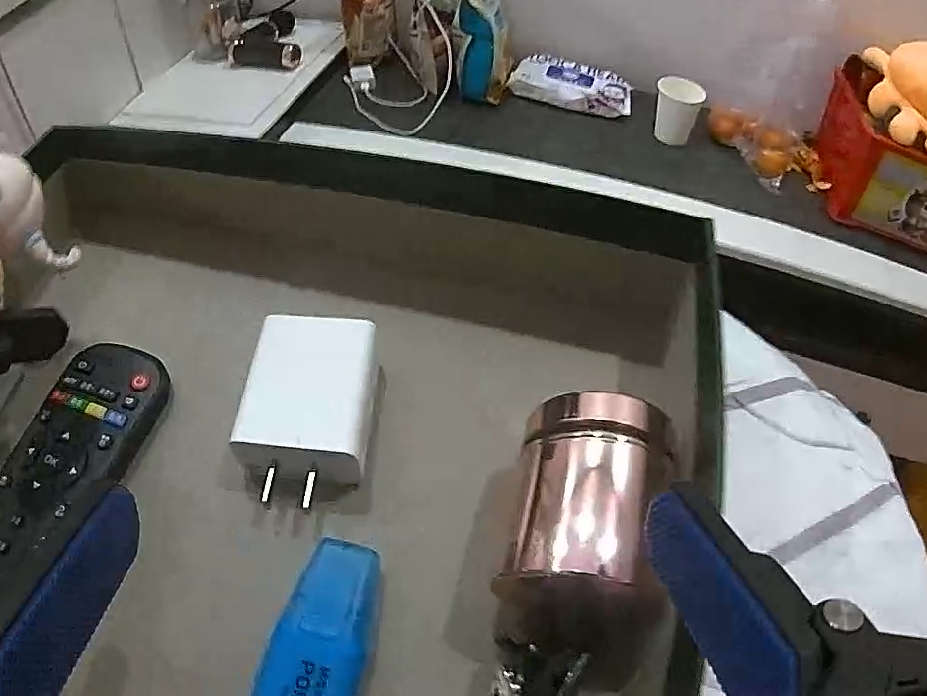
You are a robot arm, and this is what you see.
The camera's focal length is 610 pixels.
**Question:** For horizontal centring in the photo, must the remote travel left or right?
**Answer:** right

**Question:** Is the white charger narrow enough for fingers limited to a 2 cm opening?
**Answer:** No

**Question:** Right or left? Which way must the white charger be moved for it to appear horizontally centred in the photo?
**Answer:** right

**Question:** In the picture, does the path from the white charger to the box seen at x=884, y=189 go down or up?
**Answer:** up

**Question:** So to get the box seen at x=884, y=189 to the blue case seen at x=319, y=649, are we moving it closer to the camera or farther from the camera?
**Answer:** closer

